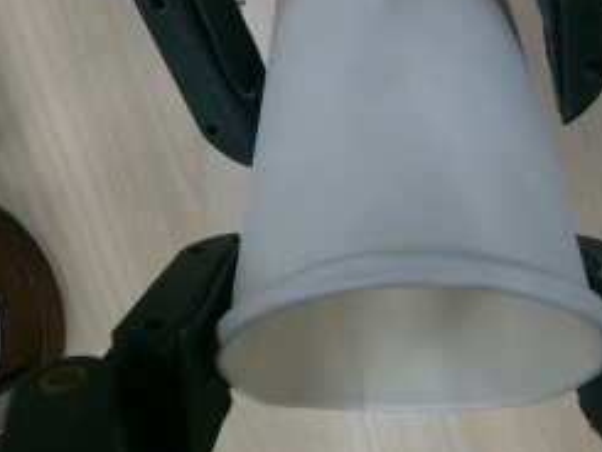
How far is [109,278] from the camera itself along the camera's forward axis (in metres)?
0.22

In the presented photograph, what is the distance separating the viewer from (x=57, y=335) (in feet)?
0.76

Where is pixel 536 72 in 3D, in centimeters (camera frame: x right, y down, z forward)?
(7.5, -4.9, 16.2)

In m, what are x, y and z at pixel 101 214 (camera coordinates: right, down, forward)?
(-0.078, -0.004, 0.221)

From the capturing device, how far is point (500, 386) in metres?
0.09

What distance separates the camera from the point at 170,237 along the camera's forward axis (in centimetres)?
21.2

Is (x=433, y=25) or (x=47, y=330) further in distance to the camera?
(x=47, y=330)

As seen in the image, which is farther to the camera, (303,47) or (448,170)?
(303,47)

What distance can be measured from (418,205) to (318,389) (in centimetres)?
4.9

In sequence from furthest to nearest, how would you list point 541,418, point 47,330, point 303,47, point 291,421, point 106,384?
point 47,330 > point 291,421 > point 541,418 > point 303,47 > point 106,384

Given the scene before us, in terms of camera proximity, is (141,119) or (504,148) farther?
(141,119)

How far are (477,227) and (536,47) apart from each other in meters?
0.13

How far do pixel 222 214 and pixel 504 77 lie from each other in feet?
0.46

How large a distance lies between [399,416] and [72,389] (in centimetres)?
15.2

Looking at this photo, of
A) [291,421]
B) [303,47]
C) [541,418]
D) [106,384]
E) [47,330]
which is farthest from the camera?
[47,330]

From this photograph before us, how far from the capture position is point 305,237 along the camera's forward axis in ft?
0.21

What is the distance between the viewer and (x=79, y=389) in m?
0.06

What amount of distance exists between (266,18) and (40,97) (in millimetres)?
100

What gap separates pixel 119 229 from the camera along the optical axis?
219 millimetres

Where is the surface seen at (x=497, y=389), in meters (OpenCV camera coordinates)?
(0.034, 0.028, 0.089)

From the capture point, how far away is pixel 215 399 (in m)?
0.08

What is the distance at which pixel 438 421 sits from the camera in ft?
0.61

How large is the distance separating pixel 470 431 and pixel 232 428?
0.09m
